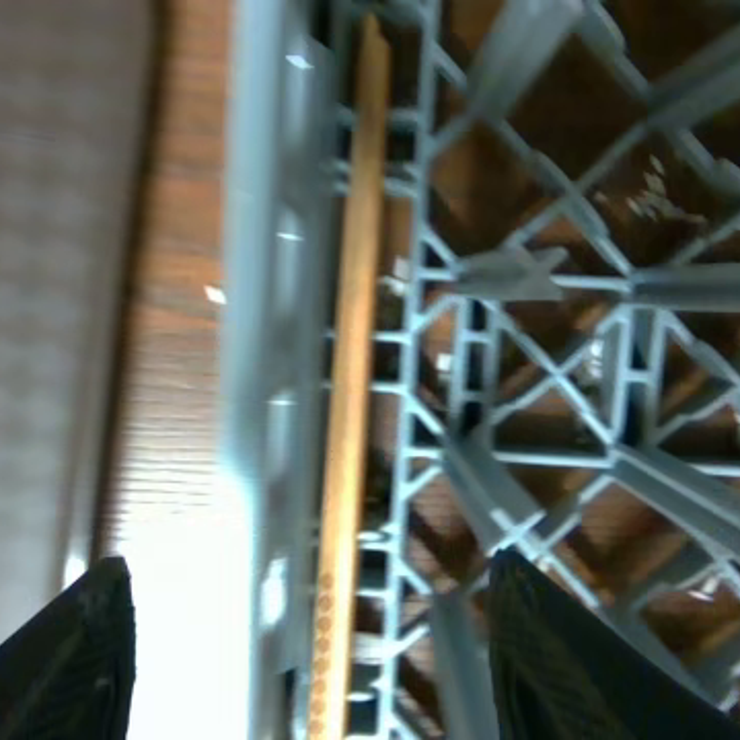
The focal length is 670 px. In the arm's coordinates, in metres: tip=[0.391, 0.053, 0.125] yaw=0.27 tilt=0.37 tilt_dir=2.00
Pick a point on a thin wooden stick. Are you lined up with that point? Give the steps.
Thin wooden stick: pixel (362, 227)
Spot straight below the gripper: (335, 461)
Offset right in the picture ≈ 0.007 m
Offset up in the picture ≈ 0.070 m
Picture right, in the arm's axes = (cos(yaw), sin(yaw)) = (cos(0.27), sin(0.27)) = (0.964, 0.267)
Picture up, in the arm's axes = (-sin(yaw), cos(yaw)) = (-0.267, 0.964)
Move = offset right * picture right + offset up * picture up = 0.007 * (0.964, 0.267) + 0.070 * (-0.267, 0.964) = (-0.012, 0.069) m
Goal = tip + move = (0.391, 0.053) + (-0.012, 0.069) = (0.379, 0.122) m
Length of the move = sqrt((-0.012)^2 + 0.069^2) = 0.070 m
Lined up (within 0.02 m)? 0.070 >= 0.02, so no
